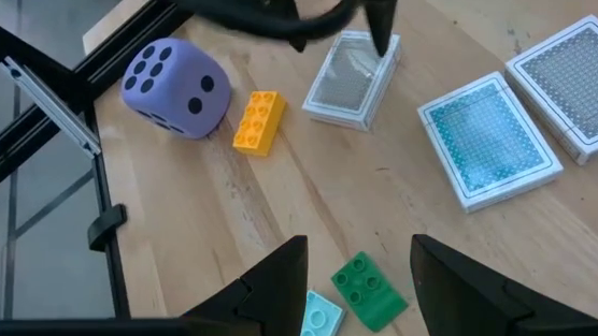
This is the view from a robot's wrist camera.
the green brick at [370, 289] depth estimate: 24.1 centimeters
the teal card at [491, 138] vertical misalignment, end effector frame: 0.2 centimeters up
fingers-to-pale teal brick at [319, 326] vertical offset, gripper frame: 12.7 centimeters down
